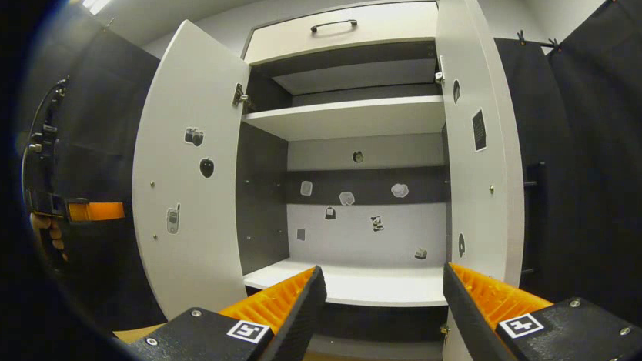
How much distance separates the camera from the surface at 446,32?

Roughly 0.277 metres

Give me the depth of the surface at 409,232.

Roughly 0.674 metres

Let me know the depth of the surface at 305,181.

Roughly 0.789 metres

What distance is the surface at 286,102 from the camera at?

Roughly 0.745 metres

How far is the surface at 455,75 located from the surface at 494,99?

Roughly 0.163 metres

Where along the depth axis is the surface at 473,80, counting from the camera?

Roughly 0.190 metres

